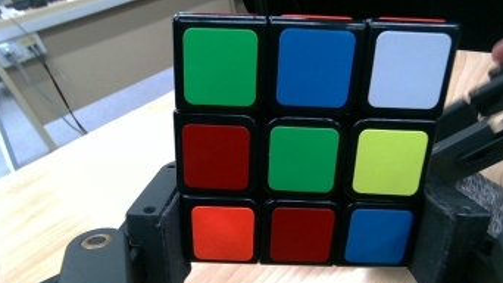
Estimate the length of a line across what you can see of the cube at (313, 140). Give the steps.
True span ≈ 6.3 cm
Edge pixels: (175, 137), (433, 143)
Span in pixels = √((433 − 175)² + (143 − 137)²) = 258 px
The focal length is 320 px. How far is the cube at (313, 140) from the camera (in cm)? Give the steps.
Depth = focal length × true span / span in pixels = 320 × 6.3 / 258 = 7.8 cm
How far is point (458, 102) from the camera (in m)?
0.198
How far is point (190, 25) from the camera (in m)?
0.070
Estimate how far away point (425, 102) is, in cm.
7.4
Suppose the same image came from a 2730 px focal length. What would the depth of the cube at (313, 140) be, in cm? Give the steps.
Depth = focal length × true span / span in pixels = 2730 × 6.3 / 258 = 66.7 cm
